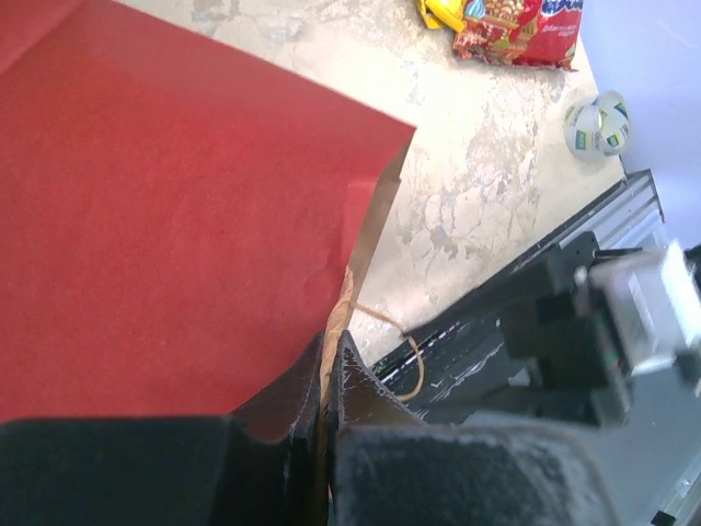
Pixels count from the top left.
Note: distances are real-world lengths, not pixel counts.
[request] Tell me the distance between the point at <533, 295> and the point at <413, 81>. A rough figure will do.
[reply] 35 centimeters
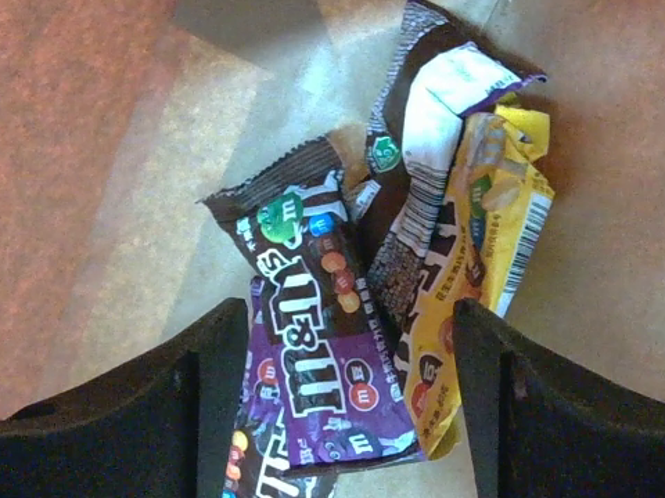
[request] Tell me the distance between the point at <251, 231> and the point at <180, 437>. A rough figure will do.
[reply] 12 centimeters
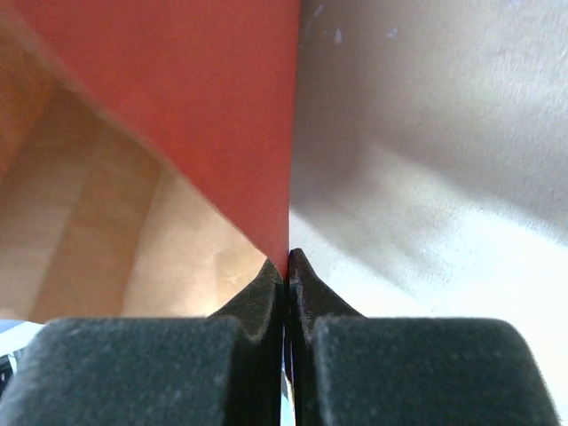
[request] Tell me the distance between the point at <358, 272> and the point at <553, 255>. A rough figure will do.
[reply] 12 centimeters
